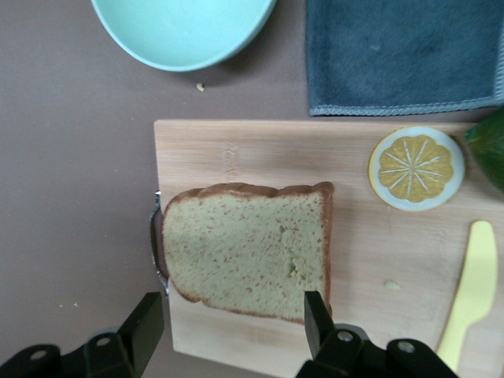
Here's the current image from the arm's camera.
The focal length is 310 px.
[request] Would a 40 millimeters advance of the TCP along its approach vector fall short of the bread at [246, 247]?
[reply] yes
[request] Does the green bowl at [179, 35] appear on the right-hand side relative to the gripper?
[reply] no
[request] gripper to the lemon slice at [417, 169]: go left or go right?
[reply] right
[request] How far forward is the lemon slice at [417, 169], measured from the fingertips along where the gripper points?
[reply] 48 millimeters
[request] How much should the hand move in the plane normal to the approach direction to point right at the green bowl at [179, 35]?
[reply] 44 millimeters left, 167 millimeters up
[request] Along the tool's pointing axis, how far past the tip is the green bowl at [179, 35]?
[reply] 83 millimeters
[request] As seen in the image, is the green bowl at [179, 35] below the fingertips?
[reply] no
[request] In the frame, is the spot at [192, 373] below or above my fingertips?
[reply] below
